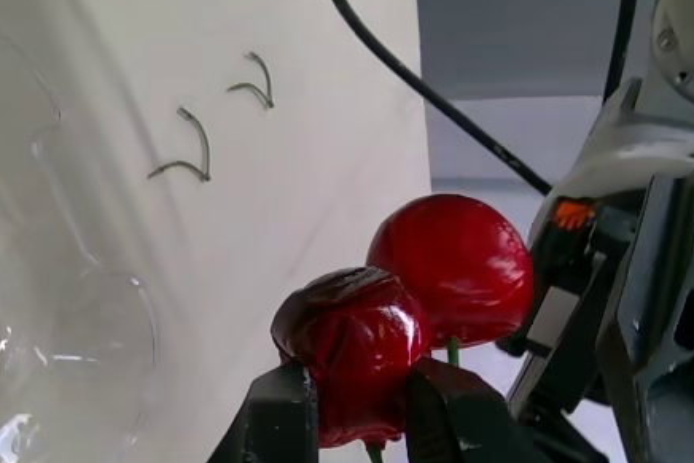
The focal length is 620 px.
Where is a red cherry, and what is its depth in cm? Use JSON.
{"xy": [451, 245], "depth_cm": 10.9}
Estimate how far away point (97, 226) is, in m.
0.290
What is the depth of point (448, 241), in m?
0.109
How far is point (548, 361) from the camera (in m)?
0.161
